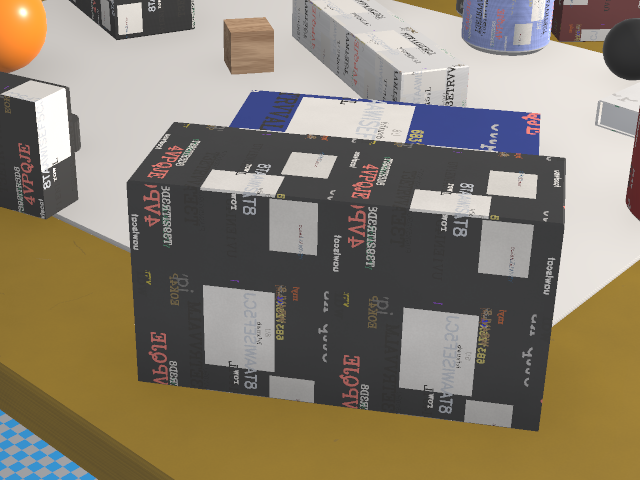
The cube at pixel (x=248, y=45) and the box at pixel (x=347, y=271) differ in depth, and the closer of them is the box.
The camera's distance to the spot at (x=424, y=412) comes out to 0.50 m.
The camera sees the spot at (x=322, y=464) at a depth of 0.47 m.
